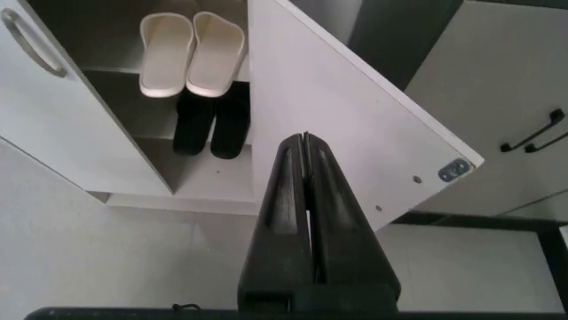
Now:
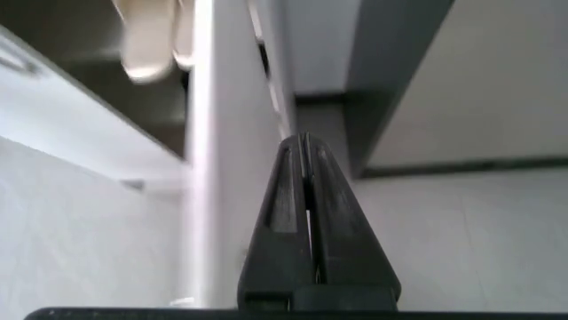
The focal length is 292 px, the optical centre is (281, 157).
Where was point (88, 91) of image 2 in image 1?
[100, 99]
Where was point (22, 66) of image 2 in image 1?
[56, 69]
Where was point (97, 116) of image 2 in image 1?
[99, 123]
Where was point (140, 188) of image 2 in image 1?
[105, 201]
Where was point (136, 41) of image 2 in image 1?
[154, 66]
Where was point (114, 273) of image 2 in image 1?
[57, 288]
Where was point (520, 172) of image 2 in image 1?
[456, 229]
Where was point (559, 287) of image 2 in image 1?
out of view
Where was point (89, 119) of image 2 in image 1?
[89, 124]
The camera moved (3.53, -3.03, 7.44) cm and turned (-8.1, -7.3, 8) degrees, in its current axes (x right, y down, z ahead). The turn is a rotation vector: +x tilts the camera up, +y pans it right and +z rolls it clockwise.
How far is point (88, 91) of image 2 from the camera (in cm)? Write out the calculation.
Match in image 1: (100, 99)
Lens distortion: small
Without the rotation = (100, 99) rotated by (8.1, 7.3, -8) degrees = (135, 83)
Disparity in x = 135 - 88 = 47 px
Pixels from centre = 135 - 281 = -146 px
Depth = (focal length × move right - pixels from centre × move ahead) / disparity = (292 × 3.53 - (-146) × 7.44) / 47 = (1030.76 - (-1086.24)) / 47 = 2117 / 47 = 45.0 cm
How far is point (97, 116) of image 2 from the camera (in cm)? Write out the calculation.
Match in image 1: (99, 123)
Lens distortion: small
Without the rotation = (99, 123) rotated by (8.1, 7.3, -8) degrees = (139, 106)
Disparity in x = 139 - 97 = 42 px
Pixels from centre = 139 - 281 = -142 px
Depth = (focal length × move right - pixels from centre × move ahead) / disparity = (292 × 3.53 - (-142) × 7.44) / 42 = (1030.76 - (-1056.48)) / 42 = 2087.24 / 42 = 49.7 cm
